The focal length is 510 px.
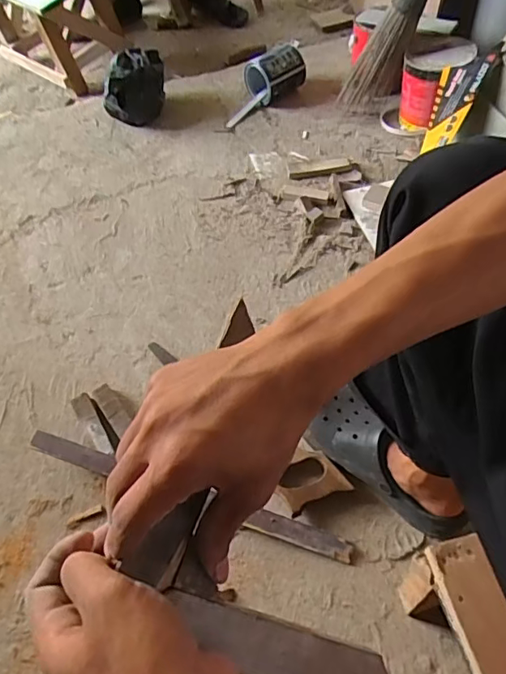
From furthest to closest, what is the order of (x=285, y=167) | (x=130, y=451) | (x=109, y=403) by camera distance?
(x=285, y=167), (x=109, y=403), (x=130, y=451)

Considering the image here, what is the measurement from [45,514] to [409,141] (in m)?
1.079

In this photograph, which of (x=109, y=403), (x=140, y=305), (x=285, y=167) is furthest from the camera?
(x=285, y=167)

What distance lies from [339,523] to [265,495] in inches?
19.41

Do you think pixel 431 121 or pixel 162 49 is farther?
pixel 162 49

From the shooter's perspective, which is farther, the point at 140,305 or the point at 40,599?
the point at 140,305

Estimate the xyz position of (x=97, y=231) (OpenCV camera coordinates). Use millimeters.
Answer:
(-340, -232, 1112)

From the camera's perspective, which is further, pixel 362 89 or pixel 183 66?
pixel 183 66

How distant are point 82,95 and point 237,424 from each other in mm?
1548

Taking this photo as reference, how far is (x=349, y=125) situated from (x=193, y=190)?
16.94 inches

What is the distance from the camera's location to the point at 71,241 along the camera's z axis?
3.605 feet

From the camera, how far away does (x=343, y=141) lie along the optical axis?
4.013 feet

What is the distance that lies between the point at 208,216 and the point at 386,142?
0.464 meters

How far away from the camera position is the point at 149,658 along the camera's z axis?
22.7 cm

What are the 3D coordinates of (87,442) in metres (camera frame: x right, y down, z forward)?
(-0.264, 0.168, 0.808)

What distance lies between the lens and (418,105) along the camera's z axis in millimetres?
1158

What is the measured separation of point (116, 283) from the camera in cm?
101.7

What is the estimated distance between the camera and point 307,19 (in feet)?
5.223

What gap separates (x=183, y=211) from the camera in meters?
1.119

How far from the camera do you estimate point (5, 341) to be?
3.147ft

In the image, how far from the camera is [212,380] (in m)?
0.264

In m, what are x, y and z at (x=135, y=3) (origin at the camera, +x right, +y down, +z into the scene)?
(-0.380, -1.075, 1.635)

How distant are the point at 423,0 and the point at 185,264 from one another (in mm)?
789
